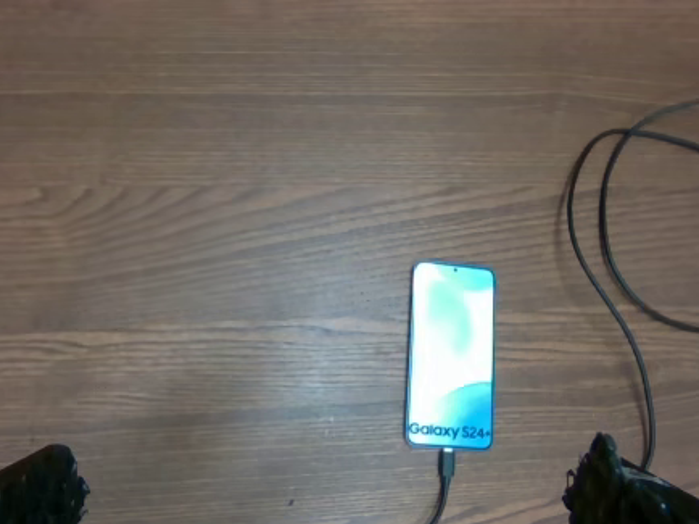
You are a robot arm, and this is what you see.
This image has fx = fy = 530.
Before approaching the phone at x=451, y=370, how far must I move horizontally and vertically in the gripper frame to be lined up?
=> 99 millimeters to the right, then 186 millimeters down
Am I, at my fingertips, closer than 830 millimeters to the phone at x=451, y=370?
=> yep
